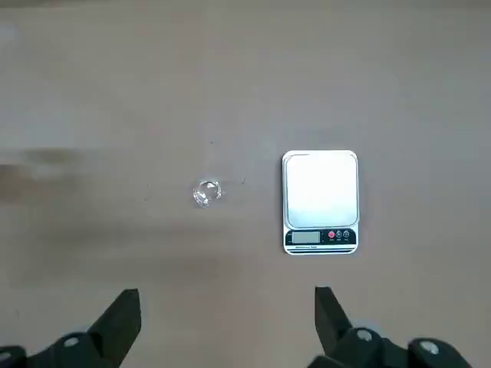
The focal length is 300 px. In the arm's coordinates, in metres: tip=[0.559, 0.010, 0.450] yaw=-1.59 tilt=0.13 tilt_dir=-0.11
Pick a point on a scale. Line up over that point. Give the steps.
Scale: pixel (321, 216)
Spot straight below the gripper: (240, 214)
Gap right in the picture ≈ 0.154 m
Gap up in the picture ≈ -0.003 m
Picture right, in the arm's axes = (cos(yaw), sin(yaw)) = (cos(-1.59), sin(-1.59)) = (-0.019, -1.000)
Picture up, in the arm's axes = (-sin(yaw), cos(yaw)) = (1.000, -0.019)
Move = gap right × picture right + gap up × picture up = 0.154 × (-0.019, -1.000) + (-0.003) × (1.000, -0.019) = (-0.006, -0.154) m
Goal = tip + move = (0.559, 0.010) + (-0.006, -0.154) = (0.553, -0.144) m
Distance to move = √((-0.006)² + (-0.154)²) = 0.154 m
Lined up before moving (within 0.02 m)? 0.154 ≥ 0.02, so no
